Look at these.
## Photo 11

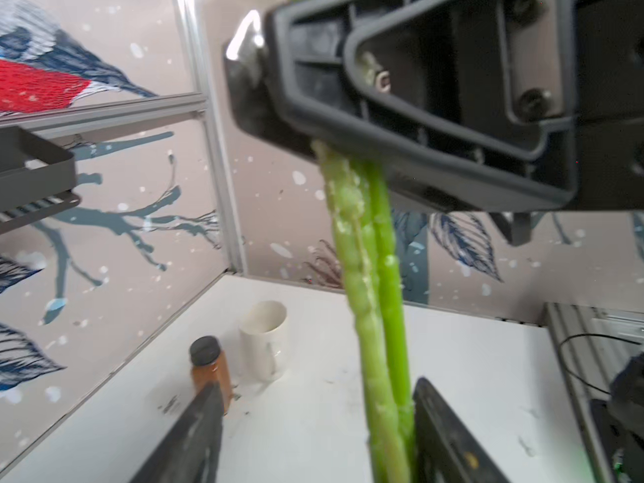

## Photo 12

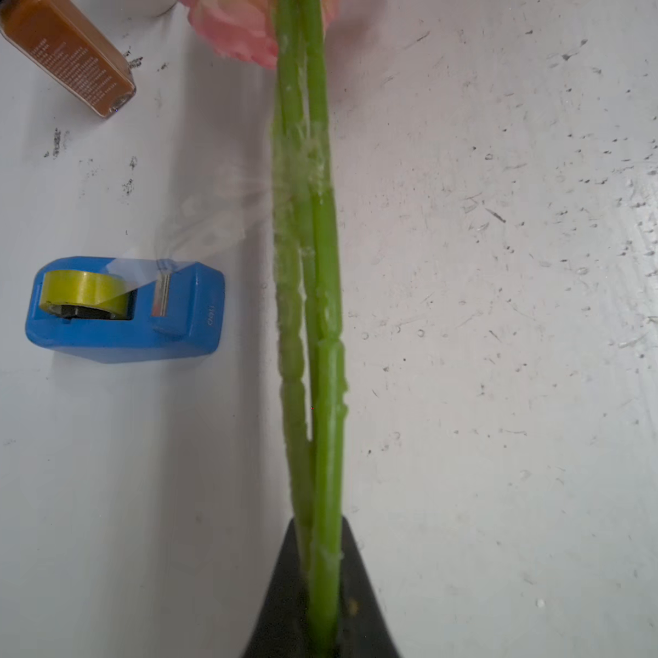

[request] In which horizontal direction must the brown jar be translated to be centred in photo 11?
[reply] right
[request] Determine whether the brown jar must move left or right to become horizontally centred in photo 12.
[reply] right
